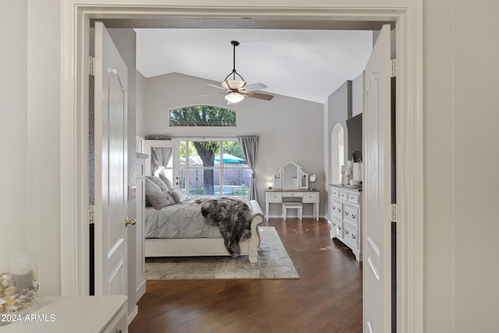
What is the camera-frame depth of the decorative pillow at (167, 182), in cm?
495.7
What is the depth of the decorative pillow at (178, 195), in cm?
437.5
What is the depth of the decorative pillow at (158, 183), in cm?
441.2
